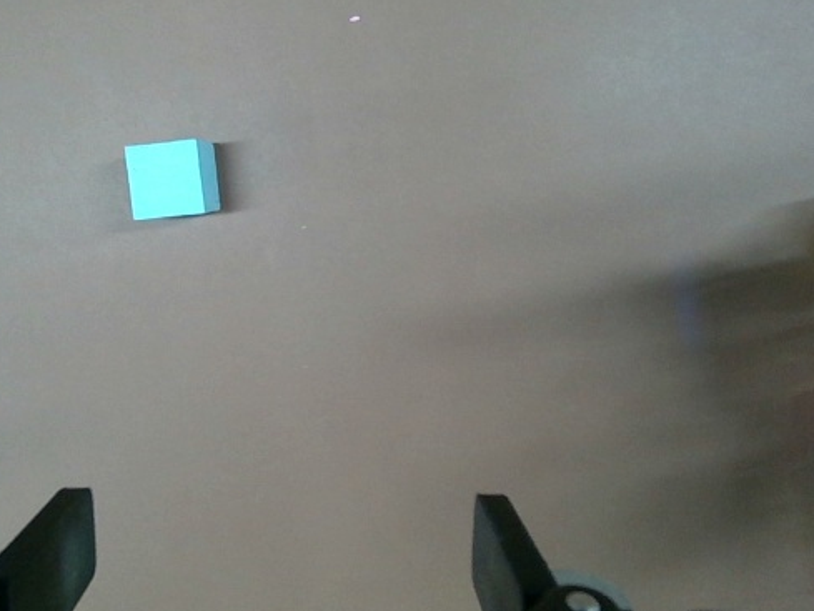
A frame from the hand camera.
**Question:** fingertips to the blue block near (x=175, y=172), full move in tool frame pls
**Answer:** 0.109 m to the left, 0.119 m up, 0.357 m forward

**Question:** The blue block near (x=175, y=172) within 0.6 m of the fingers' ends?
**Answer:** Yep

